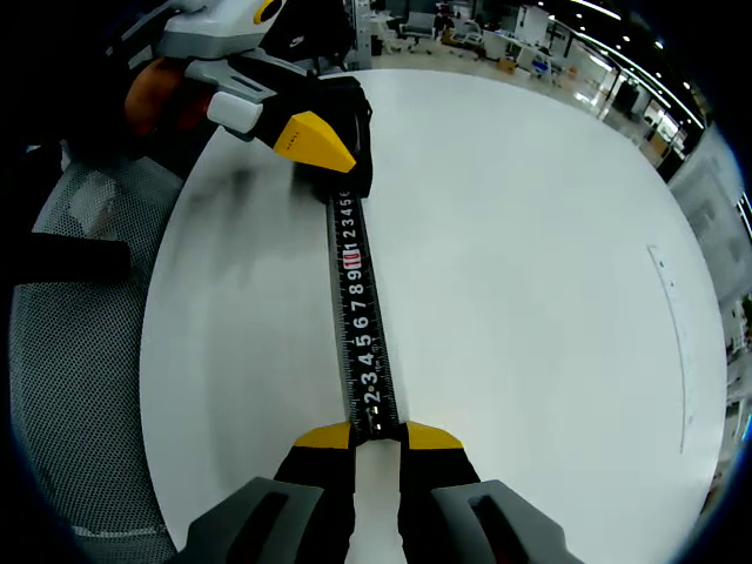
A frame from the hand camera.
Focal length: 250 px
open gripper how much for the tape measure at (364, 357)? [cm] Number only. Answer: 2.4
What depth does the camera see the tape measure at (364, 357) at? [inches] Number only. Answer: 4.7
